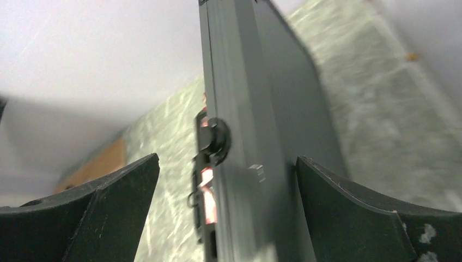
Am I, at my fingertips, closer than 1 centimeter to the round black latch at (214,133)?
no
